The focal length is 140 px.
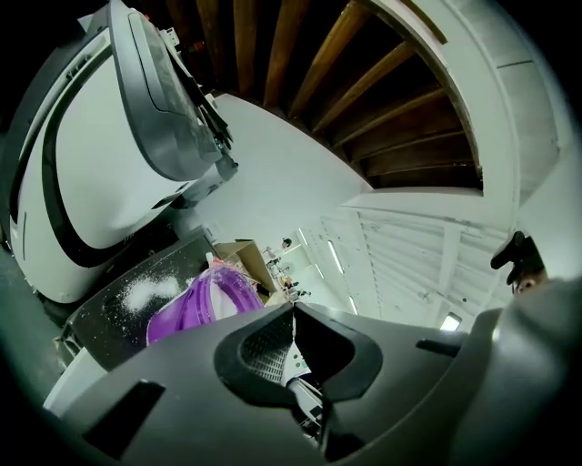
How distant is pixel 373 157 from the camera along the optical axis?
1371mm

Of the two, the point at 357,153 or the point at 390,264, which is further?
the point at 390,264

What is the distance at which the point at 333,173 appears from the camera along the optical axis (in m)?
1.41

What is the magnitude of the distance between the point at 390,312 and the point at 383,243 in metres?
2.33

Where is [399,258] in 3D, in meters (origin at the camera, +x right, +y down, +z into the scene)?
(1.933, 0.422, 2.042)

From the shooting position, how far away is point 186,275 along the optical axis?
0.906ft

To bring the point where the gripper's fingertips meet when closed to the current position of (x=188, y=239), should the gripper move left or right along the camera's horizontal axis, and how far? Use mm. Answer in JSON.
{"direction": "left", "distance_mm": 302}

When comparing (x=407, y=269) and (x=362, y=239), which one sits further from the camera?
(x=362, y=239)

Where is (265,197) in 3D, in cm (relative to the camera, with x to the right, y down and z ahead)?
(-25.5, -39.7, 138.4)

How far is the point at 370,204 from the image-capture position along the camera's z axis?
1.84 m

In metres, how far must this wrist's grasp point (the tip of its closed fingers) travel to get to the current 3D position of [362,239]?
3.29

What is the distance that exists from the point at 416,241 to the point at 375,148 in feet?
4.58

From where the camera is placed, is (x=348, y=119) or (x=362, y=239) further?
(x=362, y=239)

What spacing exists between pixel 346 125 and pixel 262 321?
1614 millimetres

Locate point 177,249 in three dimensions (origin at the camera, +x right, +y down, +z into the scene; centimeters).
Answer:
(-28.1, 3.7, 28.5)

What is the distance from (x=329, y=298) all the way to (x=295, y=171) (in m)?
5.43

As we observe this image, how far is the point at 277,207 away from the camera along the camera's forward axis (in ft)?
4.75

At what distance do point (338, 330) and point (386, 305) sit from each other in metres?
4.42

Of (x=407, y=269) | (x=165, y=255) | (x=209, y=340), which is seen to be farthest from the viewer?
(x=407, y=269)

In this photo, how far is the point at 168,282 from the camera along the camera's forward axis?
0.715 feet

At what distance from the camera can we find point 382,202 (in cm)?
158.7

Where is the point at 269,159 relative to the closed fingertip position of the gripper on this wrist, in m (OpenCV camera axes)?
(-0.218, -0.812, 1.157)

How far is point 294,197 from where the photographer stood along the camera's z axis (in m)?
1.44

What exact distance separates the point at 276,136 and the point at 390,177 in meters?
1.44

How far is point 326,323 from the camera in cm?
7.2

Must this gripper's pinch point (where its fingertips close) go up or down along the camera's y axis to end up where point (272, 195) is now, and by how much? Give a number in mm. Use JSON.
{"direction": "up", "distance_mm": 470}

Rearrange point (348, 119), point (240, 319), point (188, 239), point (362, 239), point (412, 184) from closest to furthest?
point (240, 319), point (188, 239), point (348, 119), point (412, 184), point (362, 239)
